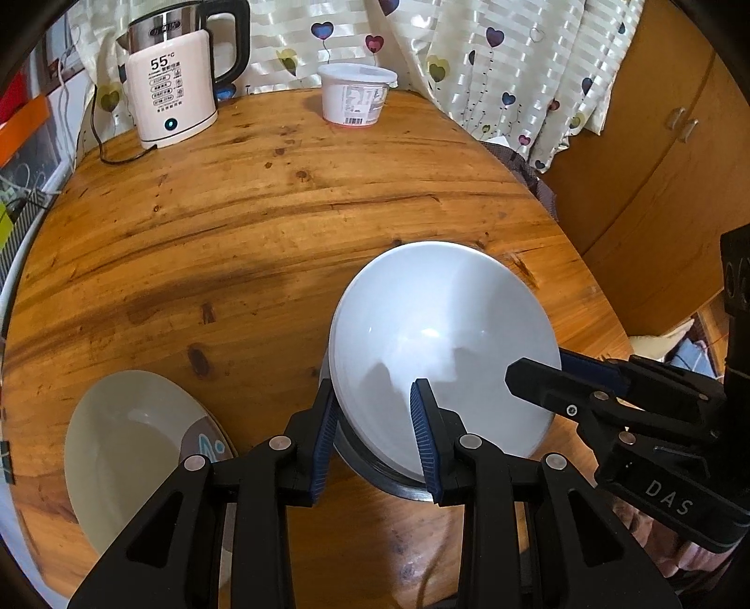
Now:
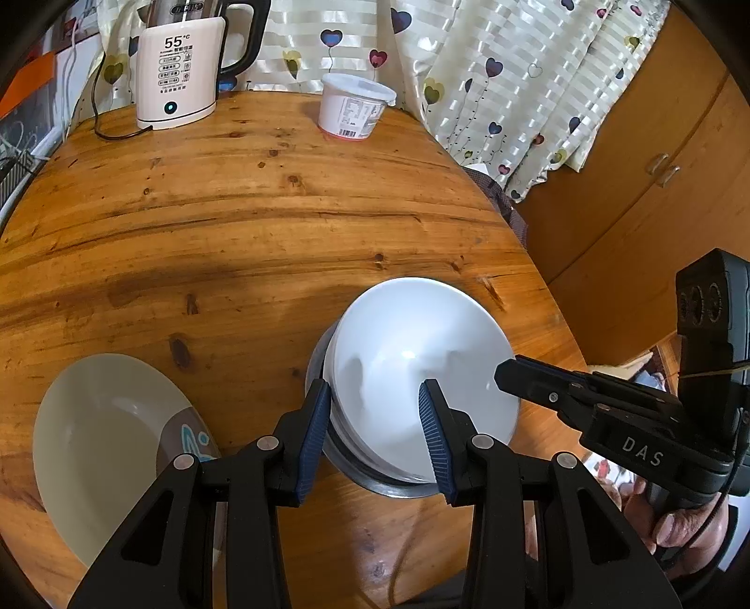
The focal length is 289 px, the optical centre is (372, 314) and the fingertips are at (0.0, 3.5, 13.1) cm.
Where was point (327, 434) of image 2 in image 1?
[342, 433]
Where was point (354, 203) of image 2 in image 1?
[366, 190]
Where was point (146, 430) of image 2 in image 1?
[167, 442]
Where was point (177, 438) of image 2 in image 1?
[195, 448]
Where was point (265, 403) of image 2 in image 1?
[283, 405]
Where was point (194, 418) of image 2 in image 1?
[210, 427]
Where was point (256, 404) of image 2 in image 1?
[274, 407]
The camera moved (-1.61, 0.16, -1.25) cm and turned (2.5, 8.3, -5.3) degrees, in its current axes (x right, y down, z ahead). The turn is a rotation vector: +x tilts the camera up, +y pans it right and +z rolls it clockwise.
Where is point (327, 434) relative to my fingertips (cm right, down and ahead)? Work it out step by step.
Same point in image 1: (342, 433)
Lens distortion: small
With the camera's turn undone = (342, 433) rotated by (-2.5, -8.3, 5.3) degrees = (286, 446)
Parallax in x = 286 - 327 = -41 px
Pixels from centre = 286 - 372 = -86 px
Depth = (focal length × move right - pixels from centre × move ahead) / parallax = (289 × (-1.61) - (-86) × (-1.25)) / (-41) = (-465.29 - 107.5) / (-41) = -572.79 / (-41) = 14.0 cm
Right of the camera ≈ -2.3 cm
Down from the camera ≈ 6.3 cm
From the fingertips = (right, down, depth) - fingertips = (-2.3, 6.3, 14.0) - (0.0, 3.5, 13.1) = (-2.3, 2.8, 0.9) cm
Between the fingers? no
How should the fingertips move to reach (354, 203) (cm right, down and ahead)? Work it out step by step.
Same point in image 1: (366, 190)
Lens distortion: too large to triangulate
Estimated depth ≈ 30.5 cm
Right of the camera ≈ -2.1 cm
Down from the camera ≈ -12.4 cm
From the fingertips = (right, down, depth) - fingertips = (-2.1, -12.4, 30.5) - (0.0, 3.5, 13.1) = (-2.1, -15.9, 17.4) cm
Between the fingers? no
